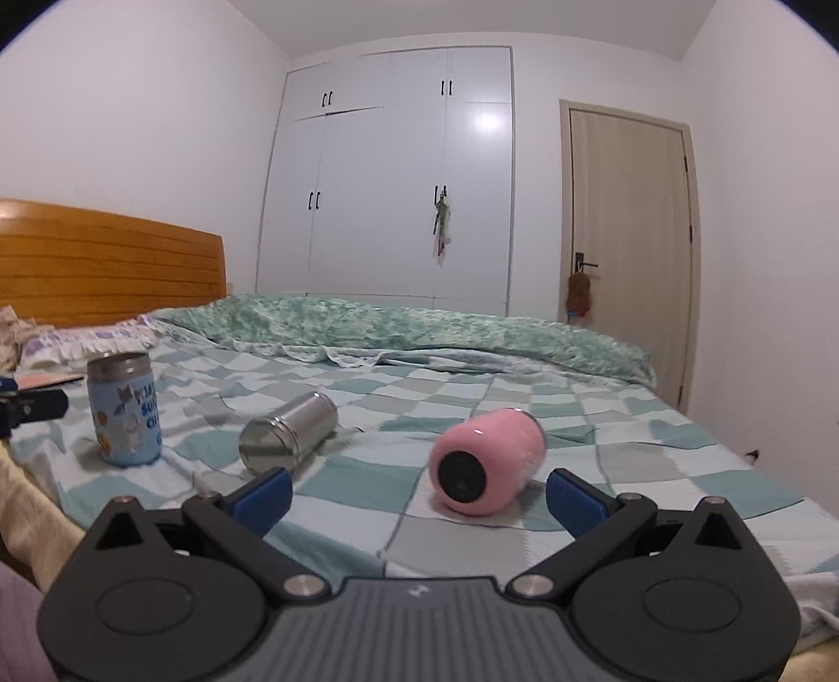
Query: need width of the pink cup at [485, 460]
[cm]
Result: Around 7.9 cm, I'd say.
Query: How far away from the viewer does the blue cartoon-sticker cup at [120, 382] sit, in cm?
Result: 30.3 cm, roughly.
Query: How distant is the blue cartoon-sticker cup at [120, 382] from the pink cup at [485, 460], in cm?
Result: I get 35.5 cm.
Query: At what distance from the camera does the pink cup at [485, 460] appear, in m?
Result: Around 0.303 m.
